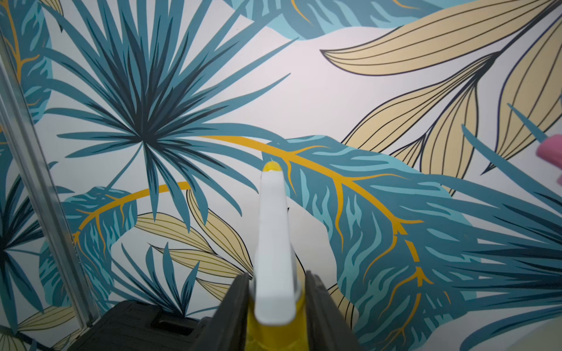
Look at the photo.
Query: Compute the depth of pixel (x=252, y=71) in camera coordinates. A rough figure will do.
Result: 312 mm.
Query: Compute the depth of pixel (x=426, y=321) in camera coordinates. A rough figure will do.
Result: 346 mm.
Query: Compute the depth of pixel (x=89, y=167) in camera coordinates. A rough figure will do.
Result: 437 mm.
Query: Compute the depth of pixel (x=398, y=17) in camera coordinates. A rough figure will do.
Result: 256 mm.
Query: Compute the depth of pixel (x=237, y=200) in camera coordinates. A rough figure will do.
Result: 375 mm.
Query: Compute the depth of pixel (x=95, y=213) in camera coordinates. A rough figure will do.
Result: 470 mm.
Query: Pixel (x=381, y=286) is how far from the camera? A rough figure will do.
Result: 350 mm.
